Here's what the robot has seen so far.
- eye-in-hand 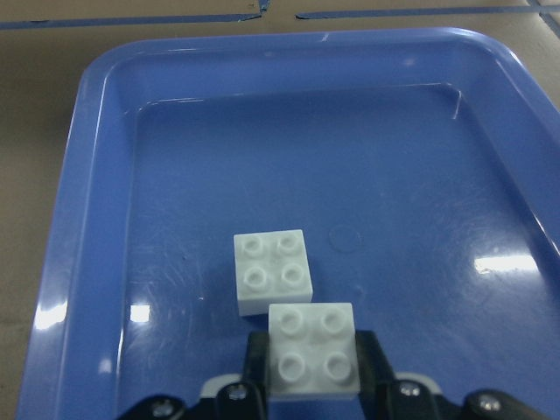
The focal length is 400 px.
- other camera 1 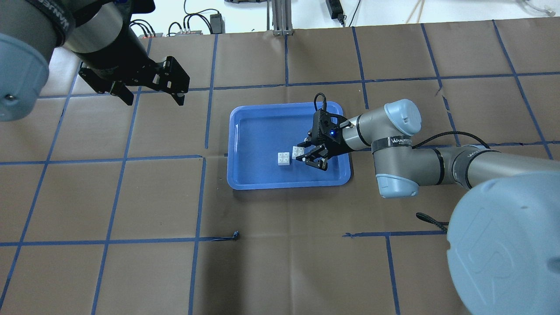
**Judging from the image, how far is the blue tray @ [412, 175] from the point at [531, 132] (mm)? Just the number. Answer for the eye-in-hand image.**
71

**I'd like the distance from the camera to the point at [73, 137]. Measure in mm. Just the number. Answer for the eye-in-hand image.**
201

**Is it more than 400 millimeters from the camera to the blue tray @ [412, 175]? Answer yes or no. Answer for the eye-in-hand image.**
No.

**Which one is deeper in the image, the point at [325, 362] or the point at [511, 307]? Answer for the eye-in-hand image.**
point at [511, 307]

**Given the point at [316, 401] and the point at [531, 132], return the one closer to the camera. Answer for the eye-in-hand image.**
point at [316, 401]

